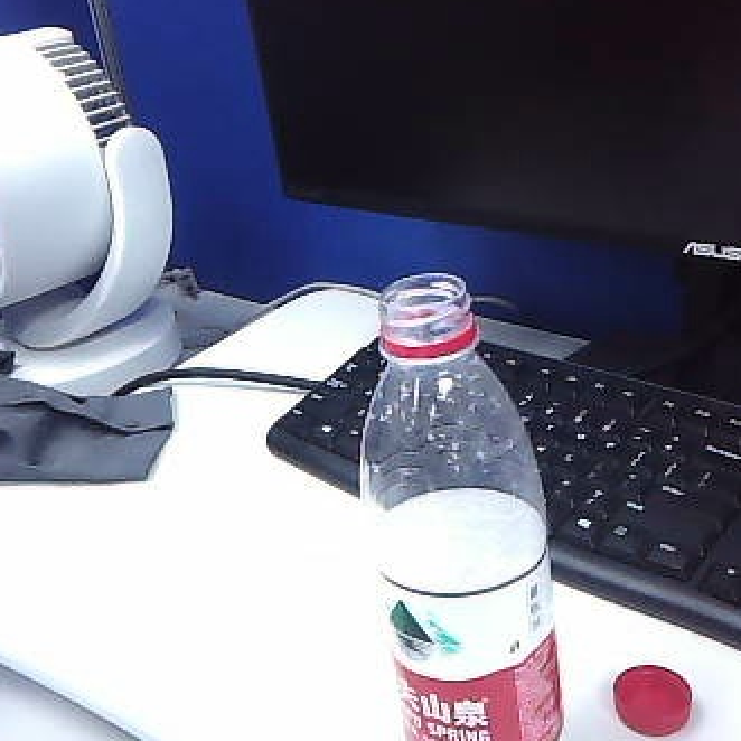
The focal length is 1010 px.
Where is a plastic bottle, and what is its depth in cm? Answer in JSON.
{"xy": [460, 565], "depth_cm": 33.8}
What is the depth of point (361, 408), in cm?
66.2
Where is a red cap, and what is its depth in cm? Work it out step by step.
Pixel: (652, 697)
Endpoints: (614, 701), (692, 701)
Size in the image = 692 − 614 = 78 px
True size ≈ 3.2 cm
Distance from the camera = focal length × true size ÷ size in the image = 1010 × 3.2 ÷ 78 = 41.4 cm
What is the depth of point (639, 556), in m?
0.508
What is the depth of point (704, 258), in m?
0.526
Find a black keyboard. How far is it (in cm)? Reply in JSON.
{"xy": [706, 495], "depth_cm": 52.8}
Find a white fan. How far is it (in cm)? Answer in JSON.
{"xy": [25, 184], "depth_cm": 73.3}
